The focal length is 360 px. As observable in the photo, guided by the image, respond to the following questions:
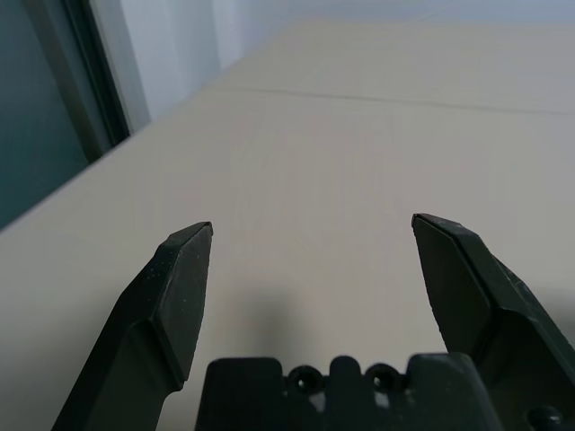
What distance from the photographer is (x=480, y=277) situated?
0.084m

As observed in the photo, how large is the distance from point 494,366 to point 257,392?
0.056 meters

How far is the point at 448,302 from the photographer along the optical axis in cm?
9.7

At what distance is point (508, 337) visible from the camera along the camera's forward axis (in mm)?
76

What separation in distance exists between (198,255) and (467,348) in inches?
3.04

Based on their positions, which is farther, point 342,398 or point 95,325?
point 95,325

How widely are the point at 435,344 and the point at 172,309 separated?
0.142 metres

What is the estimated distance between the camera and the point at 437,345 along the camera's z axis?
17.5cm

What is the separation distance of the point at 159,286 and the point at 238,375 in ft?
0.104

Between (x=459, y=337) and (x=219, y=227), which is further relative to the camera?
(x=219, y=227)

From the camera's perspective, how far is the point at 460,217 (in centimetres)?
25.8

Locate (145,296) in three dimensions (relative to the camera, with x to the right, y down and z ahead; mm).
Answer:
(-33, 18, 81)

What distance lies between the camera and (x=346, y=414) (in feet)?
0.183

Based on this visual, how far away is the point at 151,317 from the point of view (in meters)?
0.076

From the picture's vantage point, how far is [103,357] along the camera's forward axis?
0.225 ft

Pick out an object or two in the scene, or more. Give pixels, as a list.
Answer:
- dark wall panel [62,117]

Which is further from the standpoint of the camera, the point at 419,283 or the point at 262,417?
the point at 419,283

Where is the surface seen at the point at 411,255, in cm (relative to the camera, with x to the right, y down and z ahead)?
(7.9, 2.4, 22.7)
